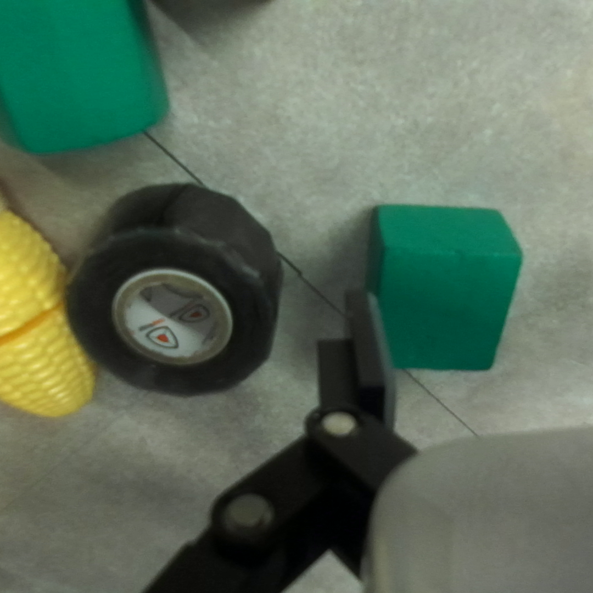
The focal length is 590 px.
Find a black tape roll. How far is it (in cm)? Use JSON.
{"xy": [182, 266], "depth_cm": 14.5}
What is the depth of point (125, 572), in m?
0.279
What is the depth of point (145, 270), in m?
0.146
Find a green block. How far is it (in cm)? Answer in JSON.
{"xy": [446, 250], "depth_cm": 14.9}
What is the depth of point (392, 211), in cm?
16.5
